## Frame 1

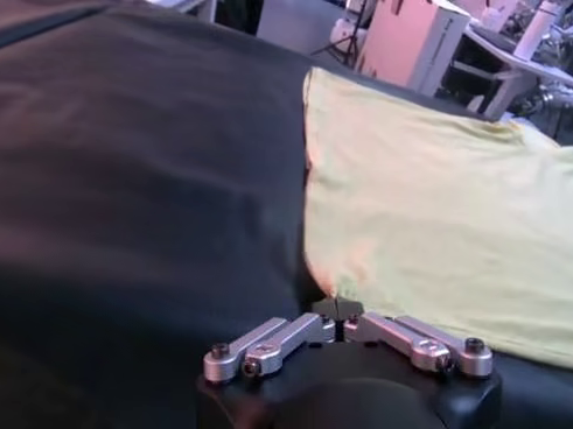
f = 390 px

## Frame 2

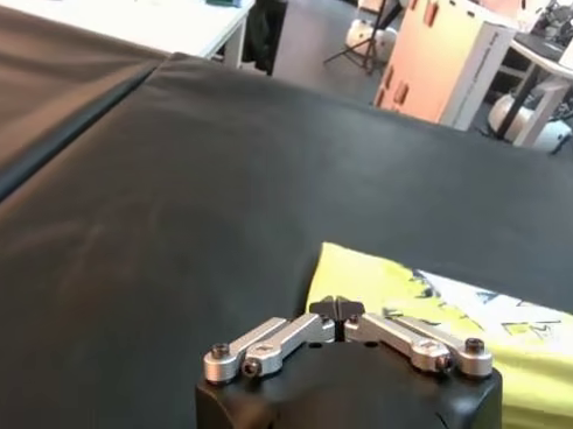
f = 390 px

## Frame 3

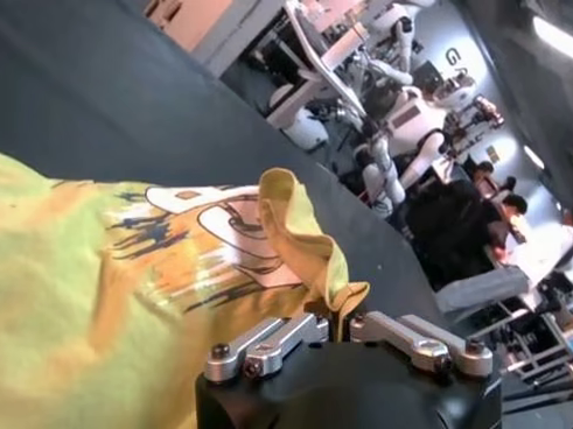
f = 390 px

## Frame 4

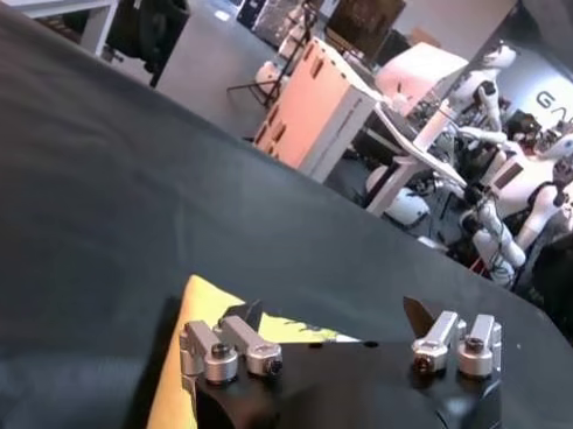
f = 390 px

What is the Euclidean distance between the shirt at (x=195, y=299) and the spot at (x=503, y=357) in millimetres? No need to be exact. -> 495
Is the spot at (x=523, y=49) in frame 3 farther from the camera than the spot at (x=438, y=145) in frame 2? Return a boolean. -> true
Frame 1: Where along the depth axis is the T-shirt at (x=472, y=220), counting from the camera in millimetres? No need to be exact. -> 386
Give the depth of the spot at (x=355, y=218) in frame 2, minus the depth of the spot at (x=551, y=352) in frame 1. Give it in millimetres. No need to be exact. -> 92
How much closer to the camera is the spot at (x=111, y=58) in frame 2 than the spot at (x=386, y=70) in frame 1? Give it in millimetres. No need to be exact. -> 966
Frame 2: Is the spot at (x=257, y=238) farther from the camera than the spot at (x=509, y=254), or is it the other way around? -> spot at (x=509, y=254)
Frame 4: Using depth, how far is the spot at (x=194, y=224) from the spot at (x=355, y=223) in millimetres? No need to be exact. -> 298
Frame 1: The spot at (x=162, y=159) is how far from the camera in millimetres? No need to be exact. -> 337
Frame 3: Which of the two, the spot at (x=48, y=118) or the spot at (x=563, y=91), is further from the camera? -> spot at (x=563, y=91)
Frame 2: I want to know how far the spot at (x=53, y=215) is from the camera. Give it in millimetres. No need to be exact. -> 294
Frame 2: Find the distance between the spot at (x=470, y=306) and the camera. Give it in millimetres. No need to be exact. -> 277
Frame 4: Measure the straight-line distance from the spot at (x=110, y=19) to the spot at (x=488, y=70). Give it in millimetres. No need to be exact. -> 2646
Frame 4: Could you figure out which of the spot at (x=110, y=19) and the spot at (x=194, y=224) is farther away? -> spot at (x=110, y=19)
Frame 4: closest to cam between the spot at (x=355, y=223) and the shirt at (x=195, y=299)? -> shirt at (x=195, y=299)
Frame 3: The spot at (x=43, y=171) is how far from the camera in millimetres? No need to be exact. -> 267
